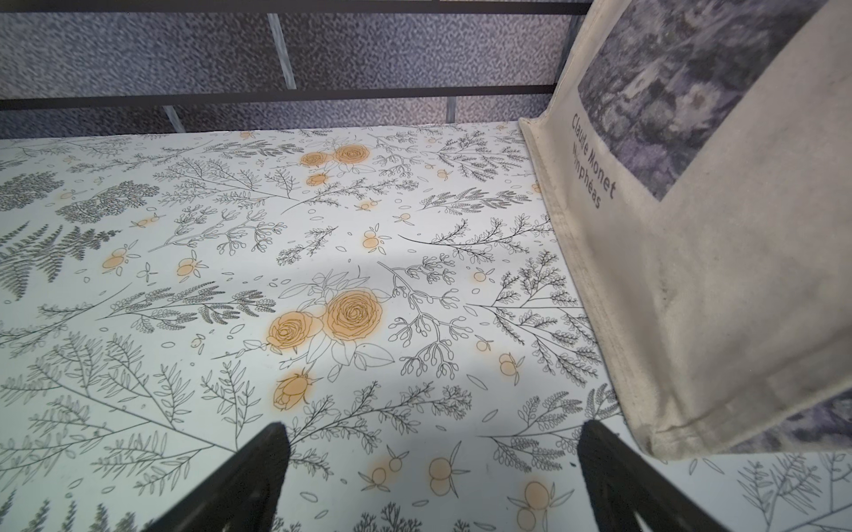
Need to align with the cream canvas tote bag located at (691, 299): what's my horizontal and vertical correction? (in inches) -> 5.3 inches right and 0.2 inches up, roughly.
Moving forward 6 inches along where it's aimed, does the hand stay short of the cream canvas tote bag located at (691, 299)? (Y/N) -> N
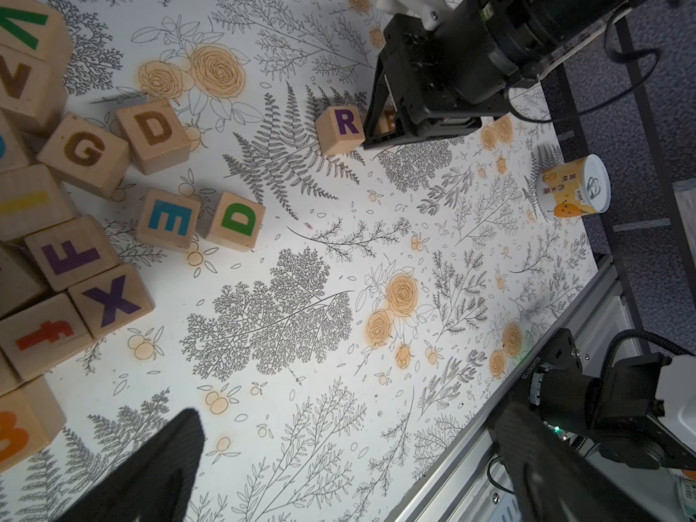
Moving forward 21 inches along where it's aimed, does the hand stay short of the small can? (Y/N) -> N
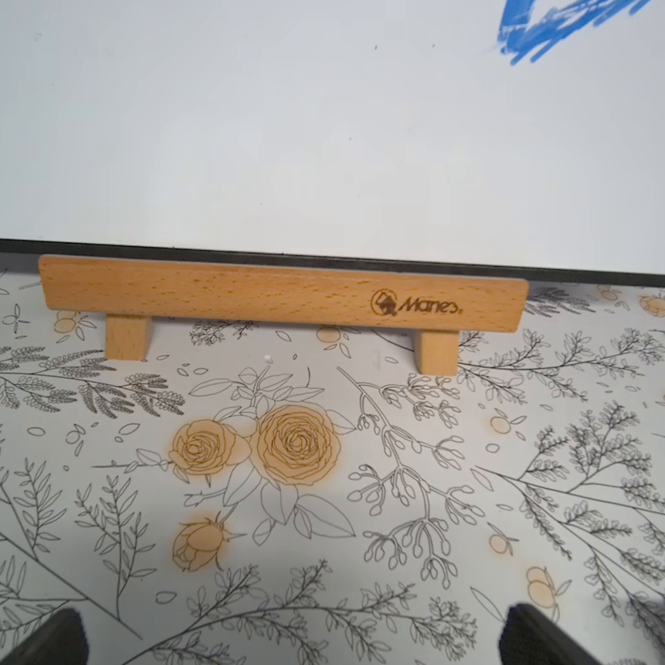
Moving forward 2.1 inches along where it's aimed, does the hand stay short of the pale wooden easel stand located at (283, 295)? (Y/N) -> Y
